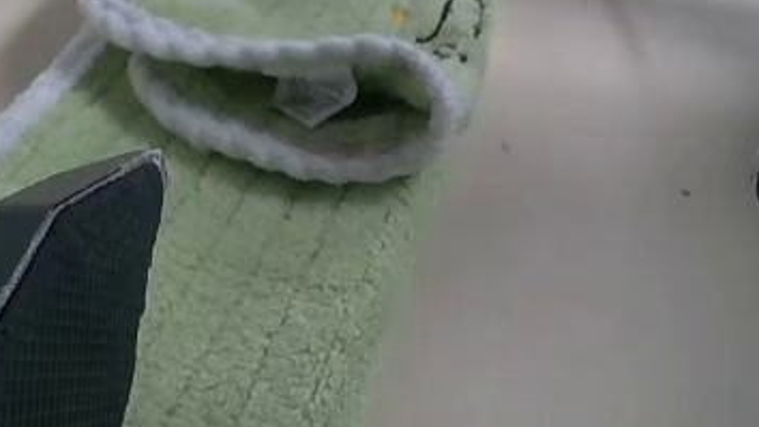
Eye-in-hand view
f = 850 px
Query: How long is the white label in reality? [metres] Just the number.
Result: 0.022
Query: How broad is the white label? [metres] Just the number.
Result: 0.013
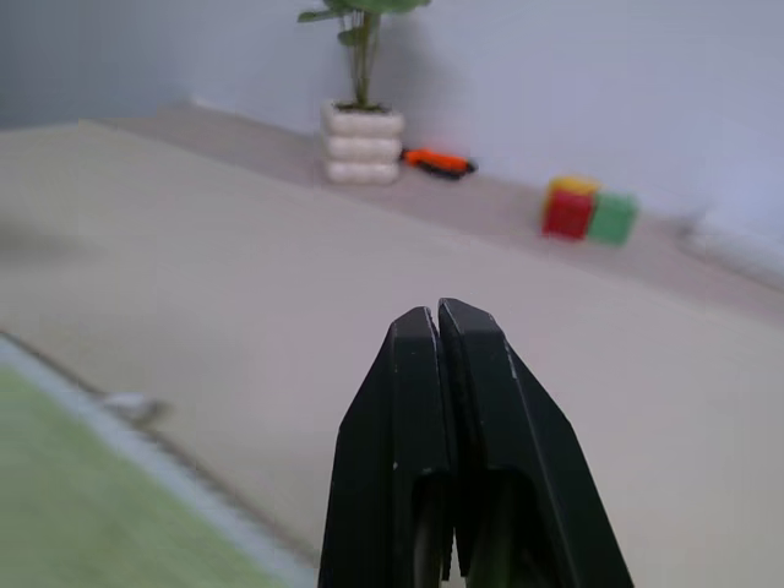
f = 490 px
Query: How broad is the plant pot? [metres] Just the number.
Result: 0.088
